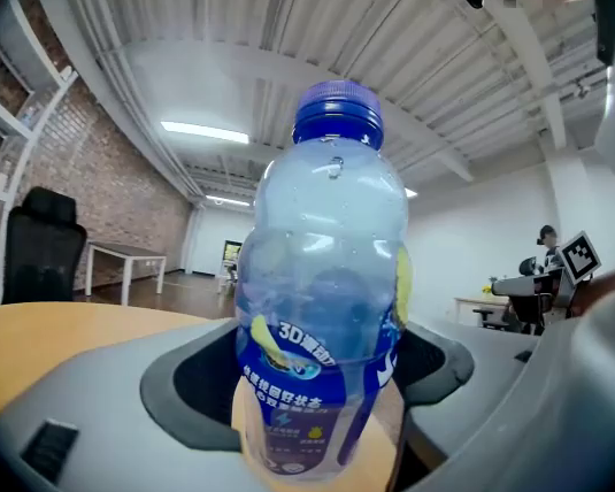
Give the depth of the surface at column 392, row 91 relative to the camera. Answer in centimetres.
It's about 131.4 cm away.
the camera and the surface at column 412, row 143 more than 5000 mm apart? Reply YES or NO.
NO
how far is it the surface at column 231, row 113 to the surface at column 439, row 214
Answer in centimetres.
They're about 393.6 cm apart.
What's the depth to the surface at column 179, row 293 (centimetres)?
284.7 cm from the camera.
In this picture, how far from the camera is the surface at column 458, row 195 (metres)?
The camera is 2.406 m from the surface at column 458, row 195.
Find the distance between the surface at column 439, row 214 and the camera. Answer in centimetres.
It's 278.9 cm away.
